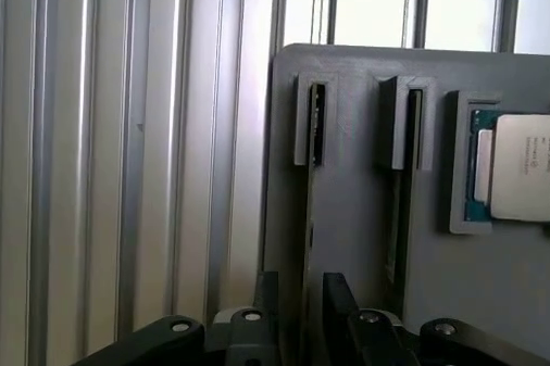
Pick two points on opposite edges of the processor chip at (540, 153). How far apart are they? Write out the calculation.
Actual size ~ 4.2 cm
Edges: (536, 220), (543, 115)
Apparent size = sqrt((543 - 536)**2 + (220 - 115)**2) = 105 px
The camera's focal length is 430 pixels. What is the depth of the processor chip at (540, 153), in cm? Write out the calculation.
Depth = focal length * actual size / apparent size = 430 * 4.2 / 105 = 17.2 cm
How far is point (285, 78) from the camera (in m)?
0.18
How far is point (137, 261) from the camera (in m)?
0.19
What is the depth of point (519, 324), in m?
0.18
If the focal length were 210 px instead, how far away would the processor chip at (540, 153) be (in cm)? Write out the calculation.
Depth = focal length * actual size / apparent size = 210 * 4.2 / 105 = 8.4 cm
